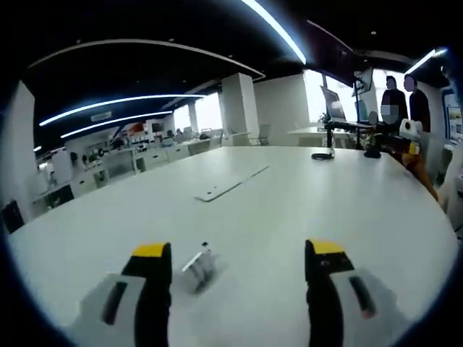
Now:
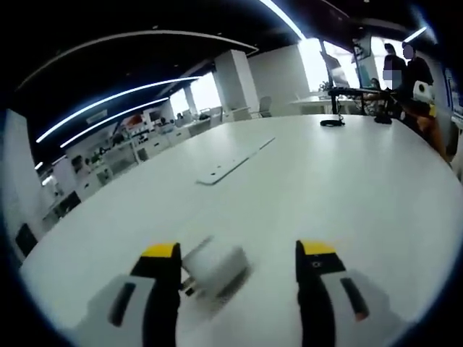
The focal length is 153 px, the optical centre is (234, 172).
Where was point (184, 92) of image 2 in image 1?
[188, 109]
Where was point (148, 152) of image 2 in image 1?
[146, 162]
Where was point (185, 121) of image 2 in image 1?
[185, 138]
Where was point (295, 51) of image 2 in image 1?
[299, 81]
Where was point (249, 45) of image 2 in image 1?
[256, 70]
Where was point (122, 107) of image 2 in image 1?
[127, 112]
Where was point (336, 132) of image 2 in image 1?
[326, 165]
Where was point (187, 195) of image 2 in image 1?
[183, 208]
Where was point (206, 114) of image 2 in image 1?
[206, 134]
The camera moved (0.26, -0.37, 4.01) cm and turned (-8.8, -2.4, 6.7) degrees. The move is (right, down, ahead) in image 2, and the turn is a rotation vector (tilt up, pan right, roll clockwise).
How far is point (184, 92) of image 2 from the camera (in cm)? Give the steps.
In image 1: (188, 109)
Lens distortion: too large to triangulate
Estimated depth ~ 569.6 cm
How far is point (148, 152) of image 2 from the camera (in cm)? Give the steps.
In image 1: (146, 162)
Lens distortion: too large to triangulate
Estimated depth ~ 184.0 cm
